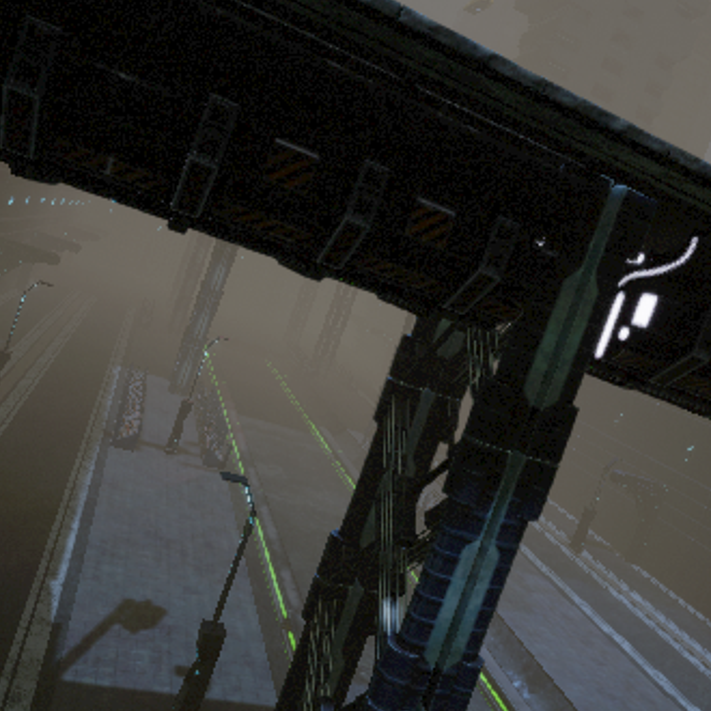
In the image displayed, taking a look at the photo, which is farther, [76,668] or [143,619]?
[143,619]

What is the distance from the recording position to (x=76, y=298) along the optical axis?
61.4 metres

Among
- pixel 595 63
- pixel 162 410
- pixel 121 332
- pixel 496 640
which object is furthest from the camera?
pixel 595 63

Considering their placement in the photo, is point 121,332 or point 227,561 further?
point 121,332

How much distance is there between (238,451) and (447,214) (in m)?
31.7

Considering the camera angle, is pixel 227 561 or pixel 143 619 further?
pixel 227 561

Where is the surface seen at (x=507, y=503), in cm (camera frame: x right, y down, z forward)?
(163, 154, 733)

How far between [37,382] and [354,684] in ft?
73.3

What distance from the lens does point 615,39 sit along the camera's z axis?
7091cm

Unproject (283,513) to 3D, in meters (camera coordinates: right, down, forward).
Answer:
(-3.19, 7.09, 31.97)

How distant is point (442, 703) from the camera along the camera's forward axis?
7.64 m

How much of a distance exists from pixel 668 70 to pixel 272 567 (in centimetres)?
7259

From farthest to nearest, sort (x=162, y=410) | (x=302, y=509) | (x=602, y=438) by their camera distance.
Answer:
1. (x=602, y=438)
2. (x=162, y=410)
3. (x=302, y=509)

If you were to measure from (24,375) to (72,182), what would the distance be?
32.3 m

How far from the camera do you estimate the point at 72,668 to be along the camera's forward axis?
623 inches

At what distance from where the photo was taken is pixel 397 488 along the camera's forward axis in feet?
28.3

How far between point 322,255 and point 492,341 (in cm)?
256

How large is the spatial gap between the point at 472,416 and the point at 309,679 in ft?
15.2

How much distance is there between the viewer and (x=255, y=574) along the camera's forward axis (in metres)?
24.9

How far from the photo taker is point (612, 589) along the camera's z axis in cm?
3413

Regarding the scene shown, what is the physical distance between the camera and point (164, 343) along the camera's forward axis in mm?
55215

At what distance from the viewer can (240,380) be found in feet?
187

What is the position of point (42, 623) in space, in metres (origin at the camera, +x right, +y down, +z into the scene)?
(-7.34, 6.26, 16.96)
